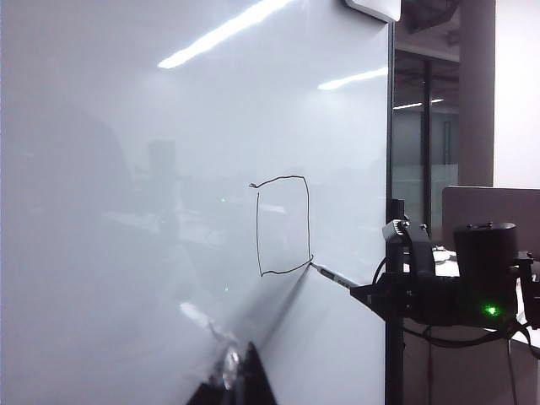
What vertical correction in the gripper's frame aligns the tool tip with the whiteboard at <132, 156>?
down by 8.7 cm

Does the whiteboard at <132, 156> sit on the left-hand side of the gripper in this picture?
yes

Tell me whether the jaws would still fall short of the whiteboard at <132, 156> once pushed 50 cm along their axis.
no

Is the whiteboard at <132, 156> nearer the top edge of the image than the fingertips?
yes

